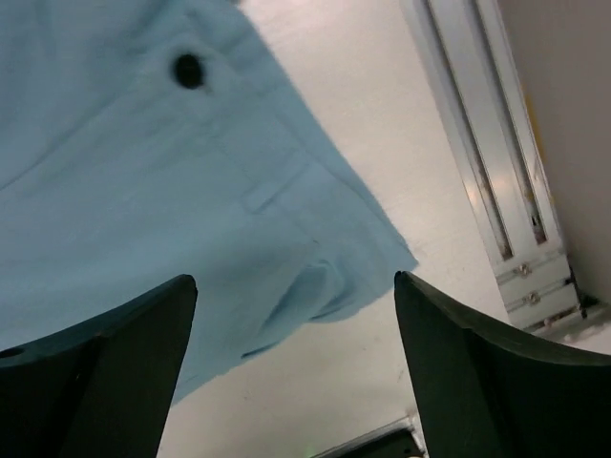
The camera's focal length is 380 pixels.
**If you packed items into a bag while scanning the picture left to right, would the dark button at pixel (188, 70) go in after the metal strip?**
no

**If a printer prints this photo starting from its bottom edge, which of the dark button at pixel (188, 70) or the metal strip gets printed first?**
the metal strip

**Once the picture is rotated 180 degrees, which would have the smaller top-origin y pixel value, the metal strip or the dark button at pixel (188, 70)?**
the metal strip

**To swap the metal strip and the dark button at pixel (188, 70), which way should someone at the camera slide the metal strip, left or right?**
left

